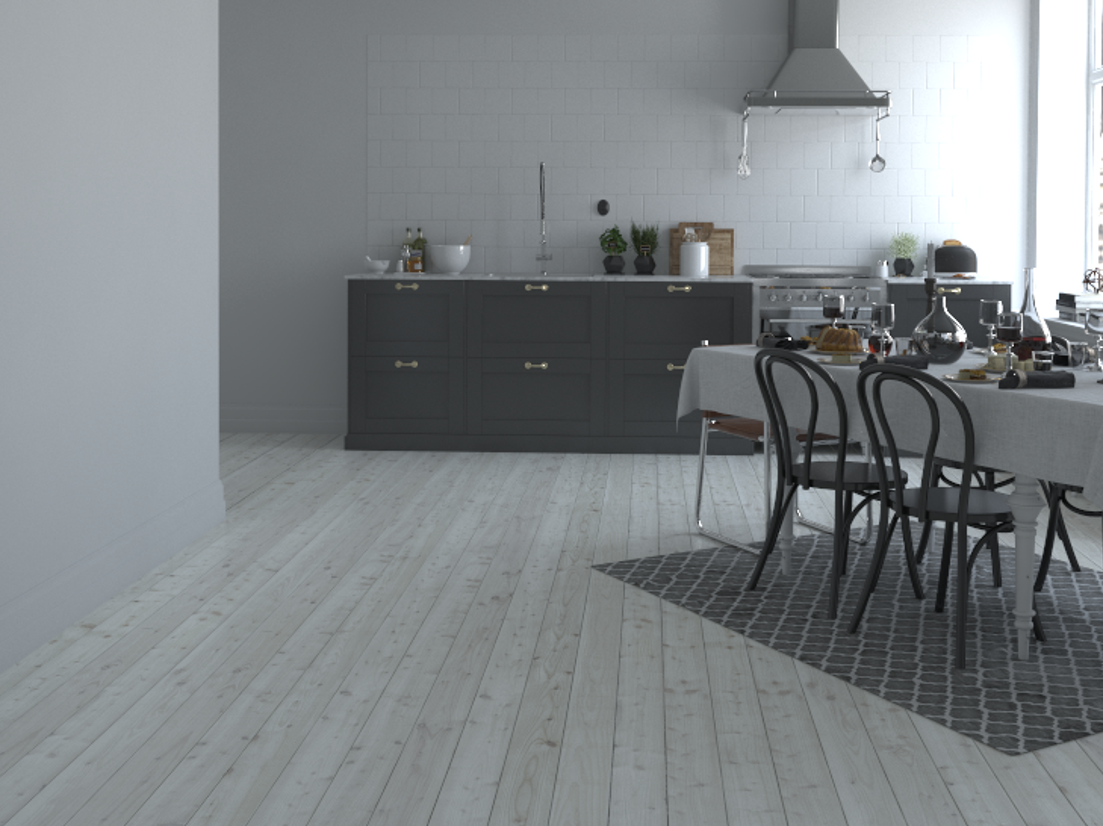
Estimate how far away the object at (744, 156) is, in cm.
828.9
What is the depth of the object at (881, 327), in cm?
486.0
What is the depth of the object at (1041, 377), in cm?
411.2
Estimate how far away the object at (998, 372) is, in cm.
459.6
